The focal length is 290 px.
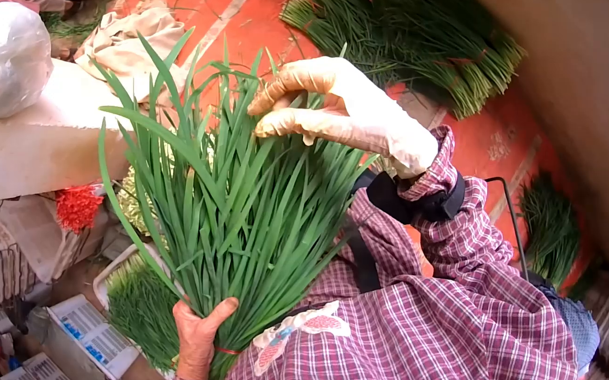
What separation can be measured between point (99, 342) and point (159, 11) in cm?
197.1

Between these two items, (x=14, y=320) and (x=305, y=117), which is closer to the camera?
(x=305, y=117)

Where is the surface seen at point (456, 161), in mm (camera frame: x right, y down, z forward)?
(746, -126, 1244)

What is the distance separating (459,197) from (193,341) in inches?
13.83

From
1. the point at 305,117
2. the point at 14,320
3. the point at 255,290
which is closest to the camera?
the point at 305,117

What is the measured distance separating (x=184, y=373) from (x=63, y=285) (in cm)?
185.3

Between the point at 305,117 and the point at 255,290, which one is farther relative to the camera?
the point at 255,290

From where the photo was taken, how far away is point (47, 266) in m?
0.98

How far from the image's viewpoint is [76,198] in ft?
2.43

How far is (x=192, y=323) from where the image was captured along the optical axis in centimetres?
32.9

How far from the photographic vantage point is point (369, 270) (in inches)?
17.22

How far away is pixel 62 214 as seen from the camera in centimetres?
71.1

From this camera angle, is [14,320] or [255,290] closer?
[255,290]

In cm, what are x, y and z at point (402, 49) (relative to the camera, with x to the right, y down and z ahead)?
(42.8, -55.4, 102.3)

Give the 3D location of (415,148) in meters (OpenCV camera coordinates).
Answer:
(0.094, -0.033, 0.224)

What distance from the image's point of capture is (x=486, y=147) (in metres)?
1.23

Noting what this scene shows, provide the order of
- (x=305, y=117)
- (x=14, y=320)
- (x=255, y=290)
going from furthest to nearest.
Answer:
(x=14, y=320), (x=255, y=290), (x=305, y=117)

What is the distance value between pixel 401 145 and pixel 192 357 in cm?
34.7

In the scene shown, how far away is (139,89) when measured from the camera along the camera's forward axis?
118.2 centimetres

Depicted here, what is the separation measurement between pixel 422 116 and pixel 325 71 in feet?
3.79

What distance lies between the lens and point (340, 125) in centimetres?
22.0

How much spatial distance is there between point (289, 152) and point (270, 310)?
0.21 m

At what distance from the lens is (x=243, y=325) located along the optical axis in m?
0.35
